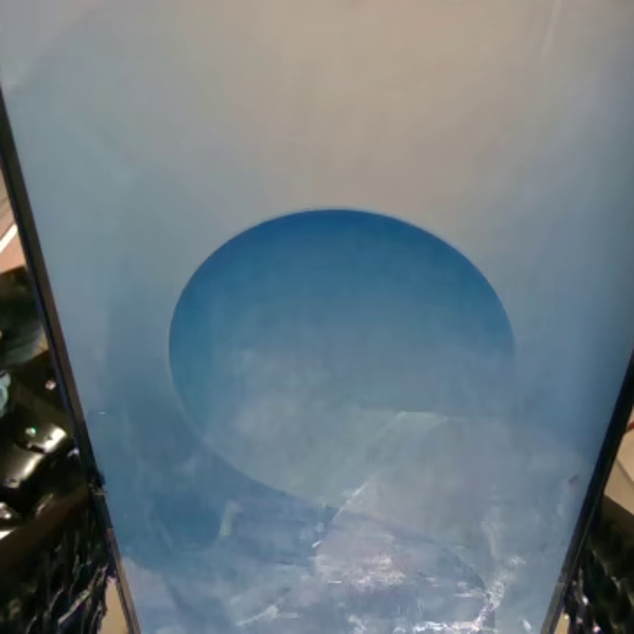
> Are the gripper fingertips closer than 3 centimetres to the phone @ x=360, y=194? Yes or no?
No
